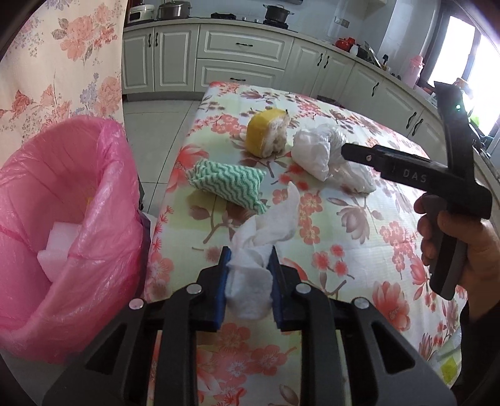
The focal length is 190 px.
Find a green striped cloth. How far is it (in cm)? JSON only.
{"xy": [237, 184], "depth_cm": 17.4}
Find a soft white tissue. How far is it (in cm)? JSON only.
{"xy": [249, 285], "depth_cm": 9.3}
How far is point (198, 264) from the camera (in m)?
0.155
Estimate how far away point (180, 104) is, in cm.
145.4
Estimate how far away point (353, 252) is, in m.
0.188
